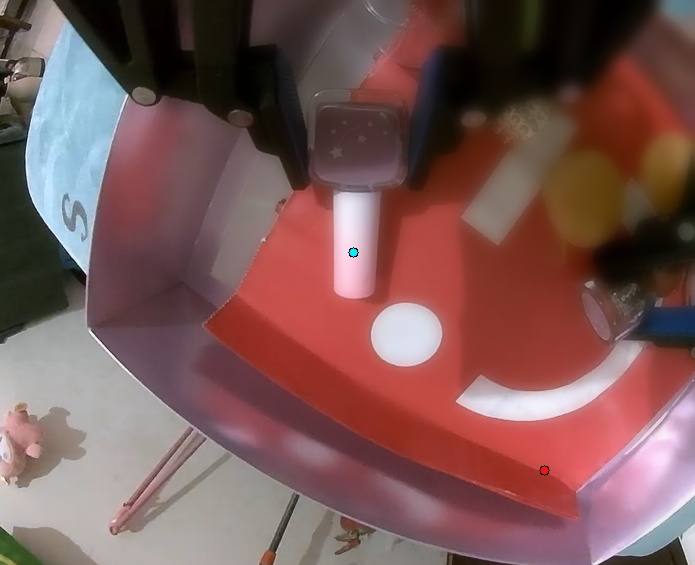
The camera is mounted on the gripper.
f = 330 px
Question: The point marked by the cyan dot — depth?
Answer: 12.3 centimeters

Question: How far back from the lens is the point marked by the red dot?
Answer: 15.7 centimeters

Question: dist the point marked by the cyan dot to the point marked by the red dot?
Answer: 18.1 centimeters

